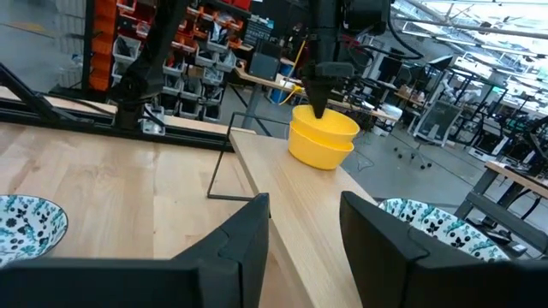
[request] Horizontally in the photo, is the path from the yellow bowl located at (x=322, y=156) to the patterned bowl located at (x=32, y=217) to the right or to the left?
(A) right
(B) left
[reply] B
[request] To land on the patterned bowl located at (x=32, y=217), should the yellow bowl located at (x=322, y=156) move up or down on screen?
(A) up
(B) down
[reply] B
